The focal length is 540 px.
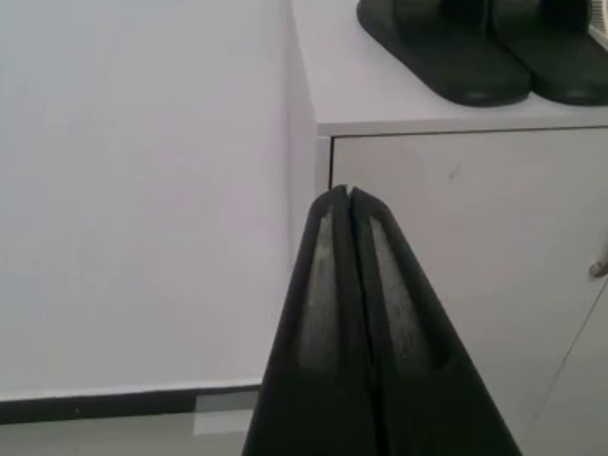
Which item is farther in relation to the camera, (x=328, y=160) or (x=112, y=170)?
(x=112, y=170)

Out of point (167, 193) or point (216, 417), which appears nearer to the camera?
point (167, 193)

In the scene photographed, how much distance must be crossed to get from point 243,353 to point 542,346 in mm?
476

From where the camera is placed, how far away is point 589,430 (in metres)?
0.587

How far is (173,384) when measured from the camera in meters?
0.856

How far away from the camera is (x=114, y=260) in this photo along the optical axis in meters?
0.681

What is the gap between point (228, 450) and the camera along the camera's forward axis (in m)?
0.851

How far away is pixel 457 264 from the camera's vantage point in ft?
1.268

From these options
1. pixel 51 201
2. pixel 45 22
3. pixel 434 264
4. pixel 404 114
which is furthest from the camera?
pixel 51 201

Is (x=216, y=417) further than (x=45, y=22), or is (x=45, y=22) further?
(x=216, y=417)

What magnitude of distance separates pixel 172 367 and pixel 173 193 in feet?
1.087

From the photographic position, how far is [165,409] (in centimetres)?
88.0

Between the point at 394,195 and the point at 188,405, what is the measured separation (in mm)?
677

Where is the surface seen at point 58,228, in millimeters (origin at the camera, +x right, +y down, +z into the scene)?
(-296, 0, 640)

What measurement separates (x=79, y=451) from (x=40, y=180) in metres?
0.480

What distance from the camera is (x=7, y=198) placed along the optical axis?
1.990ft

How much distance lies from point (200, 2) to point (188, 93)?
9.2 centimetres

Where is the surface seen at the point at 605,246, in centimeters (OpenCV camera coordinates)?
(22.1, 1.4, 39.5)

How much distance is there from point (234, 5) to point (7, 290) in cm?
47.2

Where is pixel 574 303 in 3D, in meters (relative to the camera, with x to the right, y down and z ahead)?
(0.219, 0.062, 0.436)

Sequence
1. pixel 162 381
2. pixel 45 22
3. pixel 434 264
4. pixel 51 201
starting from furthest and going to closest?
1. pixel 162 381
2. pixel 51 201
3. pixel 45 22
4. pixel 434 264

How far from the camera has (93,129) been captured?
0.567m

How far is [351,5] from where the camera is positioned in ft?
1.508
